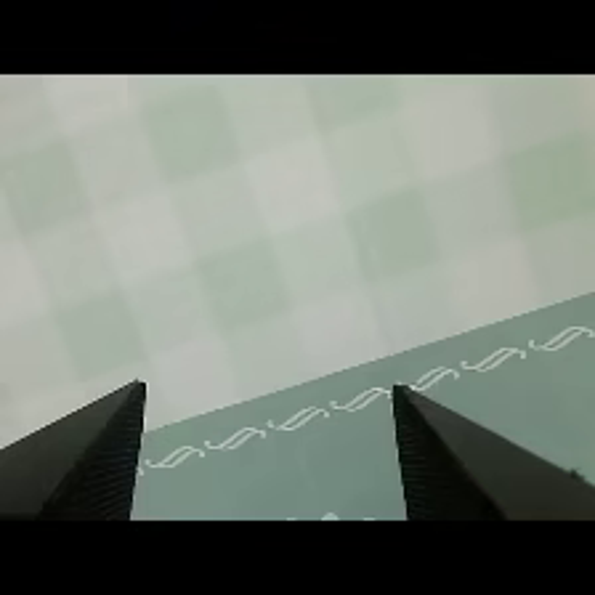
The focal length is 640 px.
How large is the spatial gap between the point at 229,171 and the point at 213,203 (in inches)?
0.68

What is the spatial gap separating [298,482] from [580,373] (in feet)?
0.51

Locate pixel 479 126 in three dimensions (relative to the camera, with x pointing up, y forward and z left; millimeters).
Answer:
(85, 299, -95)

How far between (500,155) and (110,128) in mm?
186

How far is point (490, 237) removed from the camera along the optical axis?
1.018ft

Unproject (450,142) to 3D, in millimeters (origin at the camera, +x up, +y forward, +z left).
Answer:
(78, 301, -82)

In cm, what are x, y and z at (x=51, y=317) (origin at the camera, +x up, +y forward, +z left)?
(-0.5, 32.5, 11.5)

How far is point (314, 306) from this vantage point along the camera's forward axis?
320 millimetres

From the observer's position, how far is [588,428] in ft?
1.08

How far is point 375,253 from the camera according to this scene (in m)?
0.31

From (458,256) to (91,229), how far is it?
0.18 meters

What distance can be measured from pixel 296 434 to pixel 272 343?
51mm

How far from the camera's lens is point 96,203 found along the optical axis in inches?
12.30

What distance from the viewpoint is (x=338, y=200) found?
308 mm

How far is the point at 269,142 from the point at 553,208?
14.0 cm

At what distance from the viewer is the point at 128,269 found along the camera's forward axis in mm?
318

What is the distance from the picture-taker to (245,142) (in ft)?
1.00

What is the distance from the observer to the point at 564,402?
328 mm
